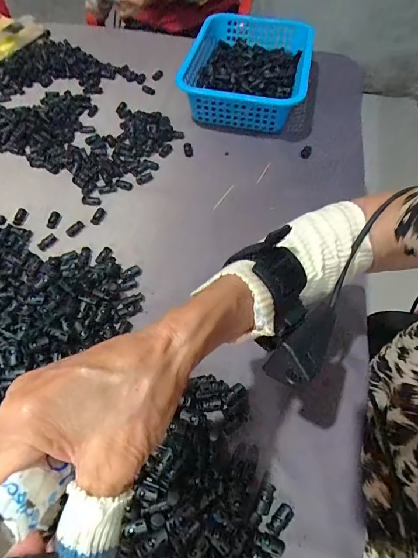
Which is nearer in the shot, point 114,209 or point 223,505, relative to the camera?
point 223,505

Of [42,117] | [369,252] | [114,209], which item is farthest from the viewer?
[42,117]

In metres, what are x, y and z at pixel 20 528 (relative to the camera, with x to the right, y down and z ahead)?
(-0.069, 0.091, 0.126)

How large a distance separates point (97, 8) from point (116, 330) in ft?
2.681

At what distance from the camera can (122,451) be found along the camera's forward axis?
14.2 cm

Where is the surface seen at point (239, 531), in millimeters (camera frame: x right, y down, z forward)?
(27, 222, 305)

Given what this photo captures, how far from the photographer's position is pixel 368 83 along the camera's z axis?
164.5 cm

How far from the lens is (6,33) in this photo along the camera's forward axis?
75.9 centimetres

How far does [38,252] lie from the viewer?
0.488 meters

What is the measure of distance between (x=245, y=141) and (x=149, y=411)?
576mm

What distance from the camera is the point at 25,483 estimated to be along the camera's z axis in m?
0.136

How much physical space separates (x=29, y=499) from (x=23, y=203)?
50.9 centimetres

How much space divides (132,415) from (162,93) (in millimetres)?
700

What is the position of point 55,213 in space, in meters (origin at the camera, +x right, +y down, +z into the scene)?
(-0.231, -0.098, 0.522)

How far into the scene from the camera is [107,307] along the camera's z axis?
0.431m

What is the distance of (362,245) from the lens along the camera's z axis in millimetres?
283

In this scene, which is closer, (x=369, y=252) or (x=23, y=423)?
(x=23, y=423)

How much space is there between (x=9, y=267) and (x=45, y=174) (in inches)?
7.72

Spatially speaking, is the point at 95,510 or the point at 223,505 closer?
the point at 95,510

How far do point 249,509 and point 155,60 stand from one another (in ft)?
3.258

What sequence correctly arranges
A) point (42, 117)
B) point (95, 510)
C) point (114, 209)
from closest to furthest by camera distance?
point (95, 510)
point (114, 209)
point (42, 117)

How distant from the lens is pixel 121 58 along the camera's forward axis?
93.6cm

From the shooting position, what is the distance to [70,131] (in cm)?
62.0
